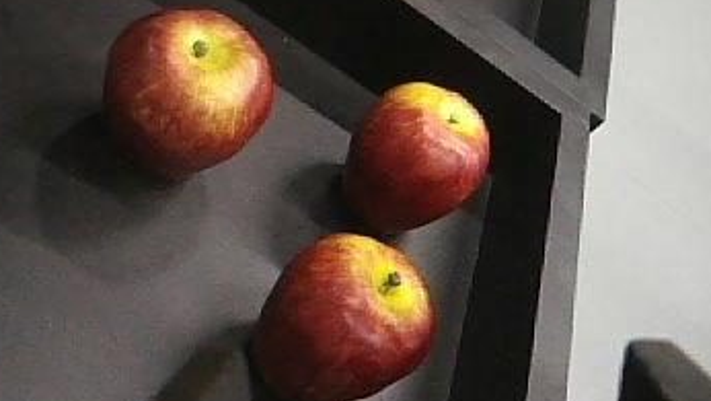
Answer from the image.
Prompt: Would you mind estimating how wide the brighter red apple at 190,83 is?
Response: I'd say 7.9 centimetres.

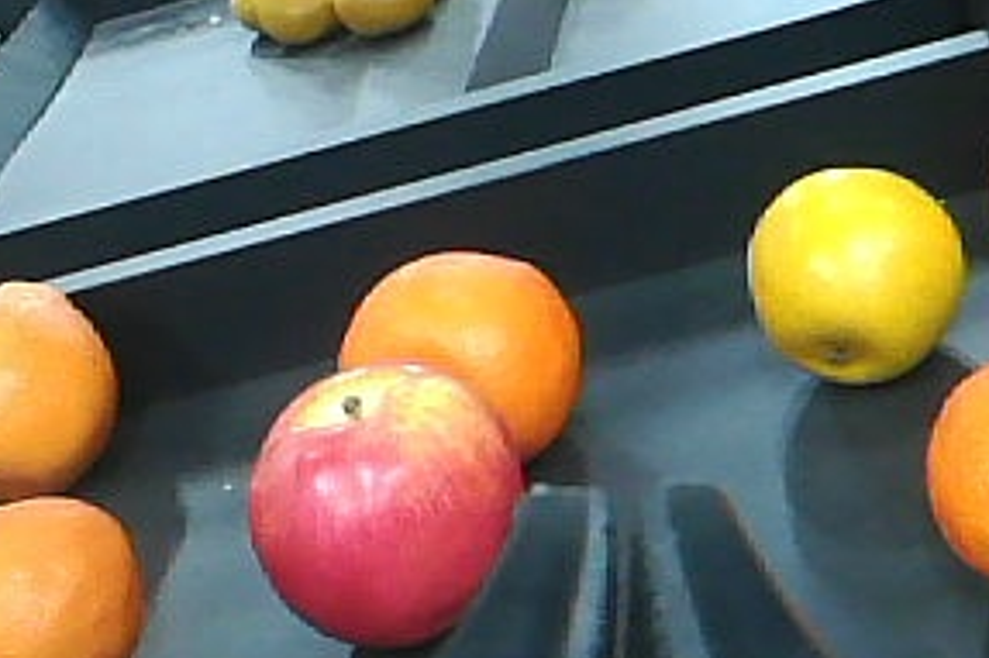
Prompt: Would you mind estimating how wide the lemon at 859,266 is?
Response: I'd say 8.3 centimetres.

